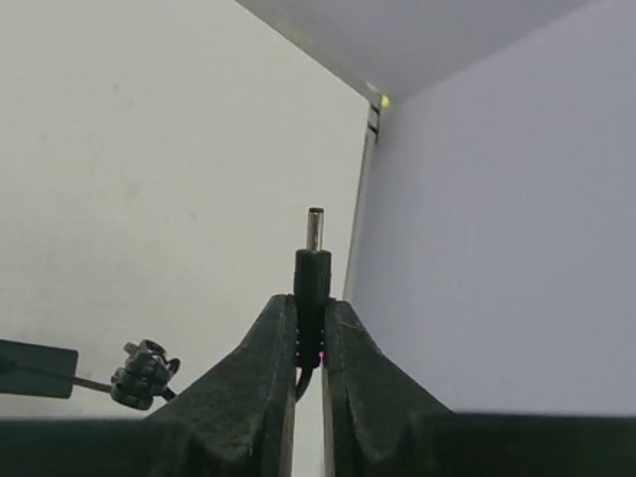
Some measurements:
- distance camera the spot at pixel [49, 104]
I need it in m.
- 0.473m.
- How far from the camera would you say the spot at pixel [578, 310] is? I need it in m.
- 0.479m.
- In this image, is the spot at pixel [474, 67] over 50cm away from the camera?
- Yes.
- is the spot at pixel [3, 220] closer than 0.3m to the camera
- No.
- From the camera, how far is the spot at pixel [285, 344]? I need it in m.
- 0.109m.
